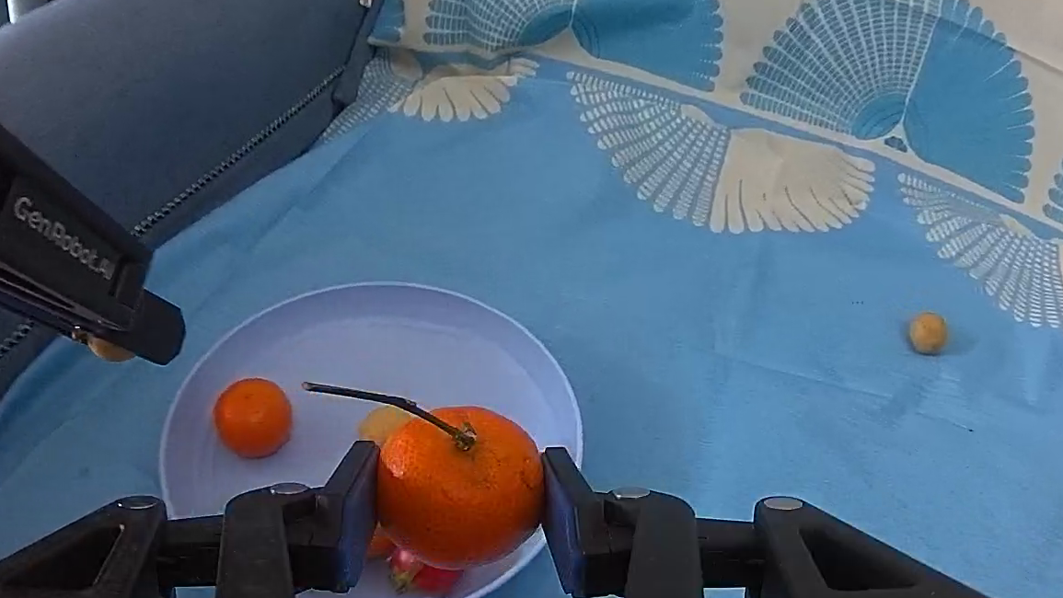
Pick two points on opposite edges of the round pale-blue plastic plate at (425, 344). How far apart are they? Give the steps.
Physical size: about 18.9 cm
Edge pixels: (168, 415), (555, 361)
Apparent size = sqrt((555 - 168)^2 + (415 - 361)^2) = 391 px
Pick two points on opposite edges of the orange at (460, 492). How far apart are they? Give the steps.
Physical size: about 3.1 cm
Edge pixels: (460, 407), (460, 569)
Apparent size = 569 - 407 = 162 px
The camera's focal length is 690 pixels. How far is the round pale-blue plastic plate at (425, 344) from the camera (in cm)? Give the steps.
Distance = focal length * physical size / apparent size = 690 * 18.9 / 391 = 33.4 cm
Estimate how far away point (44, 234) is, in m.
0.125
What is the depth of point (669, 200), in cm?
46.2
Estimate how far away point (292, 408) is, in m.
0.334
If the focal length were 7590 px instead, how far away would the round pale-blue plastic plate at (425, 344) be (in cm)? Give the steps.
Distance = focal length * physical size / apparent size = 7590 * 18.9 / 391 = 366.9 cm
